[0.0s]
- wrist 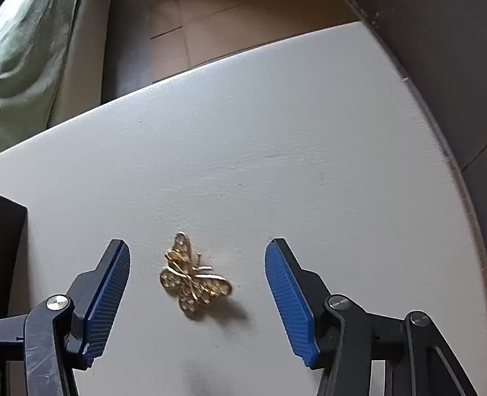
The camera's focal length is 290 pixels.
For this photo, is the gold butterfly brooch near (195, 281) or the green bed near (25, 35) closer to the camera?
The gold butterfly brooch
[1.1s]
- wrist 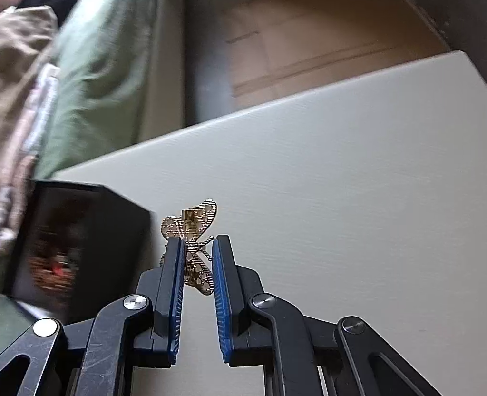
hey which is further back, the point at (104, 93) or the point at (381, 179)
The point at (104, 93)
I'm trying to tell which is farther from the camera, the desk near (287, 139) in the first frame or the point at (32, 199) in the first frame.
The point at (32, 199) in the first frame
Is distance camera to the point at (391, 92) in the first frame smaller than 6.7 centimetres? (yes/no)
No
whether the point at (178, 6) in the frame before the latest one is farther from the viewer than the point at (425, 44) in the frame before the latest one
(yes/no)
Yes
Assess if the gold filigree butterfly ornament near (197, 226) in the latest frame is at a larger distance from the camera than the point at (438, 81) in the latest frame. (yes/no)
No
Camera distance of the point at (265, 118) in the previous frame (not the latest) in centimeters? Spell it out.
Seventeen centimetres
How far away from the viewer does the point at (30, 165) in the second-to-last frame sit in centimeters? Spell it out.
Twenty centimetres
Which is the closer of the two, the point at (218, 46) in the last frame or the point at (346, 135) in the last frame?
The point at (346, 135) in the last frame
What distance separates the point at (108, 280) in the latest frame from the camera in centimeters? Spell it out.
Nineteen centimetres
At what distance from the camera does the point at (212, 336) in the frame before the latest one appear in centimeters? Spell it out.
Thirteen centimetres
